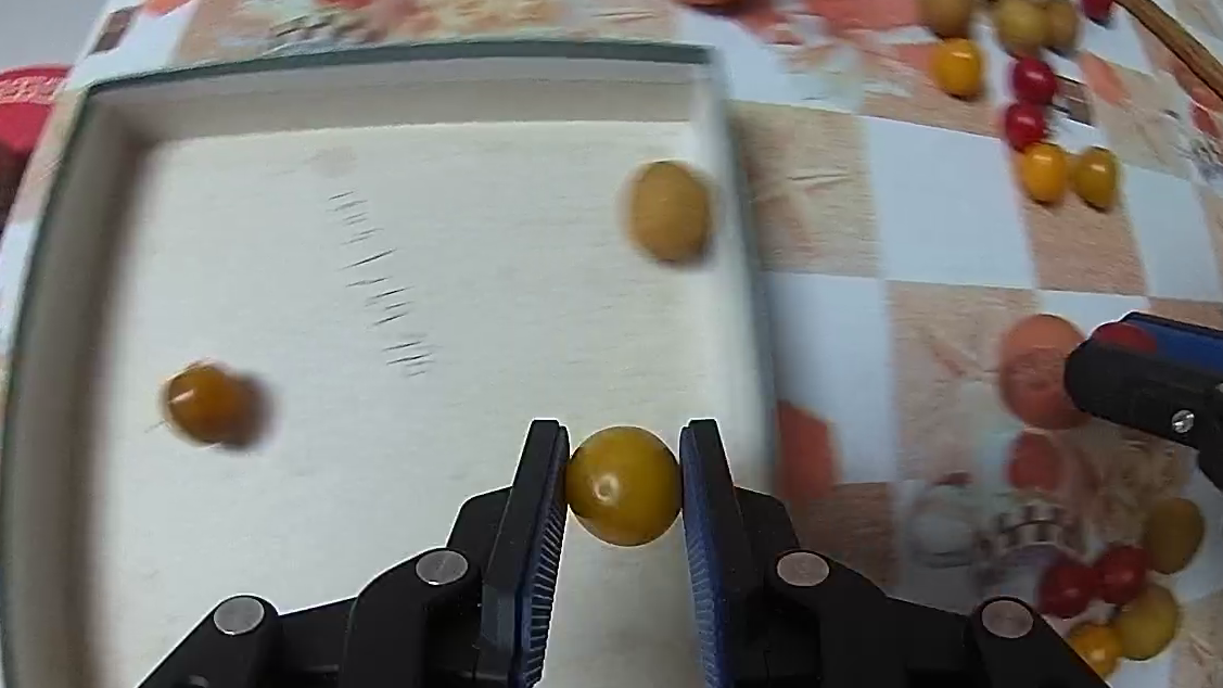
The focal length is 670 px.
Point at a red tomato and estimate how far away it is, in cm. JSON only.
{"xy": [1121, 568], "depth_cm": 15.7}
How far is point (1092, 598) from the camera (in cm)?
15.4
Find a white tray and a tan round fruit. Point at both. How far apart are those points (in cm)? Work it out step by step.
White tray: pixel (217, 215), depth ≈ 18.7 cm
Tan round fruit: pixel (670, 215), depth ≈ 17.9 cm
Difference in the image plane ≈ 14.3 cm
Depth difference = 18.7 - 17.9 = 0.8 cm
Total distance = √(difference in the image plane² + depth difference²) = √(14.3² + 0.8²) = 14.3 cm
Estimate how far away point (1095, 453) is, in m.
0.19
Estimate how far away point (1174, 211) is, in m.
0.23
